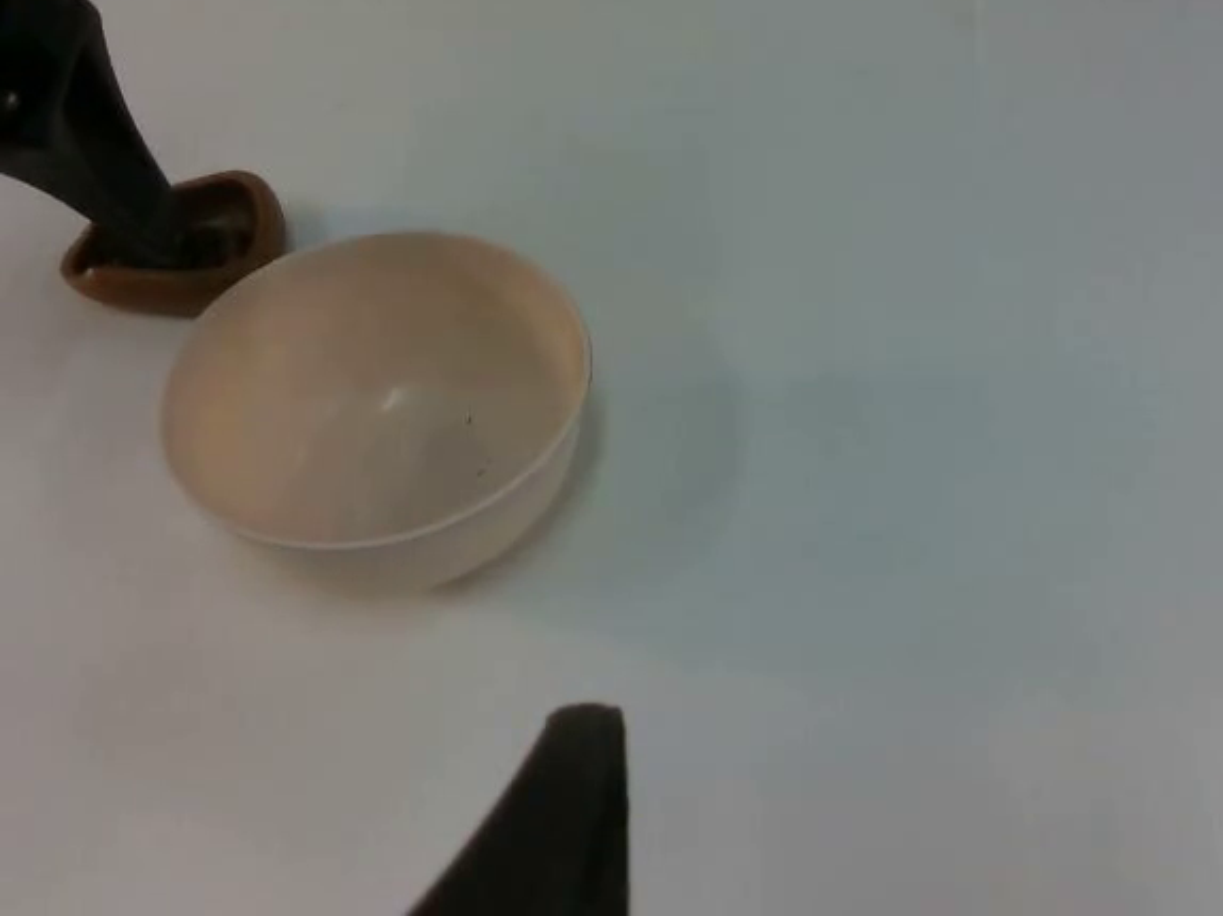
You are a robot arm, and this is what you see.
Edge to edge, how wide is the bowl? (Unit: inches) A rough figure will do.
6 inches
Which object lies further away from the lens, the cup or the bowl?
The cup
